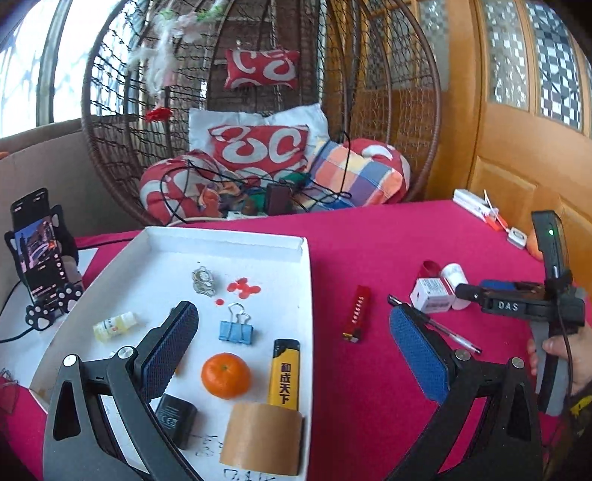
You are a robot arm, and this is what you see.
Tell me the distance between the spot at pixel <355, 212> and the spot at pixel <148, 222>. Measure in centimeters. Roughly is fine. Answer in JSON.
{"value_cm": 43}
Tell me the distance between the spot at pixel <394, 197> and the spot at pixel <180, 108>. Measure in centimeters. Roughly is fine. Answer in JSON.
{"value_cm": 81}
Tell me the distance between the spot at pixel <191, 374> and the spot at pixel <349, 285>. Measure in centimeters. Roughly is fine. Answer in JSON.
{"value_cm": 22}
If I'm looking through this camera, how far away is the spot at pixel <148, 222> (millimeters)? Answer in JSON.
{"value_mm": 386}
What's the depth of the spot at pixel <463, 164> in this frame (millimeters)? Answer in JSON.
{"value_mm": 581}
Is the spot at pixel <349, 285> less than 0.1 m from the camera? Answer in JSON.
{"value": false}
